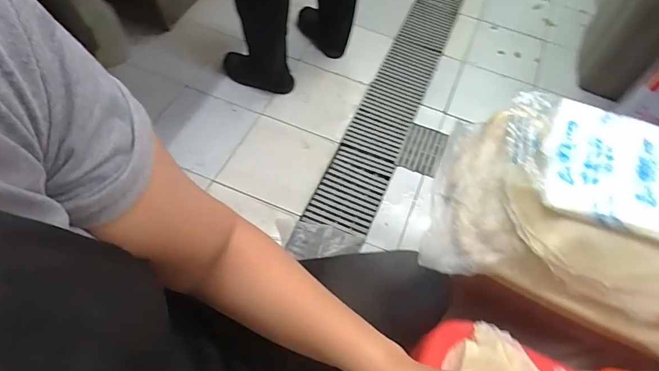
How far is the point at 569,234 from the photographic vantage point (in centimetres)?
44.8

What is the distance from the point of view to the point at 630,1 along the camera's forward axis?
1.230 m

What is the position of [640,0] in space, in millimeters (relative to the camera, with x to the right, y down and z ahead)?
(1044, -621, 1189)

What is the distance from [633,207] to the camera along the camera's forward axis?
428 millimetres

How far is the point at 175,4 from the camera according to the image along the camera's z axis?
152.4 cm

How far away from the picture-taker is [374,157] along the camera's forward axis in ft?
4.340

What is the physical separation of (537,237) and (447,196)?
12.7 centimetres

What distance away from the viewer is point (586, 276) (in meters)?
0.454

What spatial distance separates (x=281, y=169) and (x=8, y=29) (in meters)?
1.105

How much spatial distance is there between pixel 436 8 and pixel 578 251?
5.142ft

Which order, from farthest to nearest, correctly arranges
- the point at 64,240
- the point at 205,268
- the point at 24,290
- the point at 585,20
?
the point at 585,20 → the point at 205,268 → the point at 64,240 → the point at 24,290

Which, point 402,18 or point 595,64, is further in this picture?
point 402,18

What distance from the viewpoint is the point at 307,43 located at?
1619mm

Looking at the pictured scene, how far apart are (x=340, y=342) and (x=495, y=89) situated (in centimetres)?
146.0

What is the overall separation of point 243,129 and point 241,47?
1.075 ft

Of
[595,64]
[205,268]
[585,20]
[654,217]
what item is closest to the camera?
[205,268]

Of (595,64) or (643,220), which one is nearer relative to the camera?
(643,220)

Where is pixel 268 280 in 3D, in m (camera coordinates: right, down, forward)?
(-0.056, 0.089, 0.364)

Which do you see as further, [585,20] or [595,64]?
[585,20]

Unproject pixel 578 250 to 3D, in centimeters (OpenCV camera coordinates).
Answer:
(31.1, 8.1, 44.9)

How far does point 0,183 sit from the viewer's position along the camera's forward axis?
18.8 cm

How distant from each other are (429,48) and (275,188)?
2.921 feet

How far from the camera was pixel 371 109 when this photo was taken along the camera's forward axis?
4.738 ft
